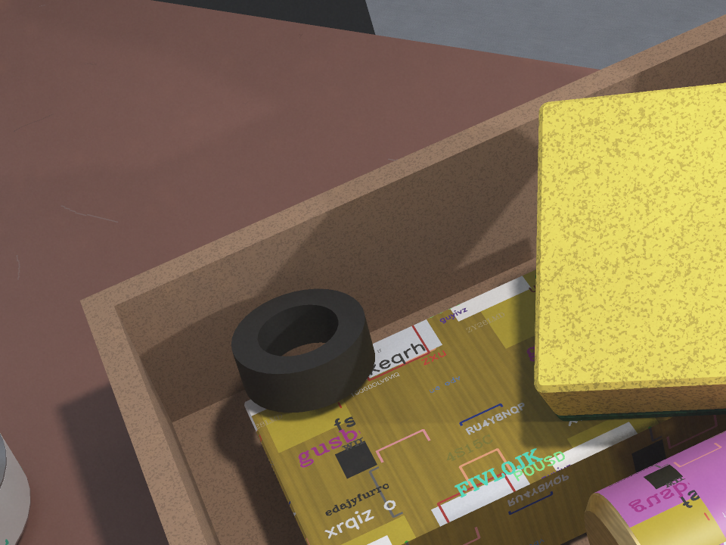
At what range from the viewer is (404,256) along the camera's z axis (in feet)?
2.225

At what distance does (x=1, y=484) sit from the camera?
0.648 m

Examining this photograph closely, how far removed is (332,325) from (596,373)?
0.419ft

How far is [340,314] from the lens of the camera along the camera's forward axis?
62.7 cm

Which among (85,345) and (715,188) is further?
(85,345)

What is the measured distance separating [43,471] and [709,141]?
313 millimetres

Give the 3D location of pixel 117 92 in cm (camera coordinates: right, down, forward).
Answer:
(-13.3, -9.7, 87.7)

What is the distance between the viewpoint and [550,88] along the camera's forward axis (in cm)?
79.0

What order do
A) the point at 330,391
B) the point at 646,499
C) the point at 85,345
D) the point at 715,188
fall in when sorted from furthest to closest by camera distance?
the point at 85,345 → the point at 330,391 → the point at 715,188 → the point at 646,499

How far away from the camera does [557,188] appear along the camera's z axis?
578 mm

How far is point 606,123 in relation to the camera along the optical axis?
58.1cm

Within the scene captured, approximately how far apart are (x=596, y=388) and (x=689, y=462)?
0.043 m

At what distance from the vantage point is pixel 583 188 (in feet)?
1.886

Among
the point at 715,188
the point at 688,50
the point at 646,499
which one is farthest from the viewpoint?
the point at 688,50

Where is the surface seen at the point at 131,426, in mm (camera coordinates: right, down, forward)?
(-84, 56, 590)

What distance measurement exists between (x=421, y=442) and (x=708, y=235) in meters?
0.129

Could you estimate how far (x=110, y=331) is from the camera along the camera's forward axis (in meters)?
0.629

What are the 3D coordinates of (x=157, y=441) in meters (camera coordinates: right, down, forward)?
(-0.074, 0.061, 0.582)

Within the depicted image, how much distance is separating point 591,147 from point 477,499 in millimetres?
131

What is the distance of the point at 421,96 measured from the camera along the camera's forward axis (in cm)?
81.0

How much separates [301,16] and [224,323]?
1.472 m

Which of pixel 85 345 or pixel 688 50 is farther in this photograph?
pixel 85 345

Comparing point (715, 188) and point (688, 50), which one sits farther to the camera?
point (688, 50)
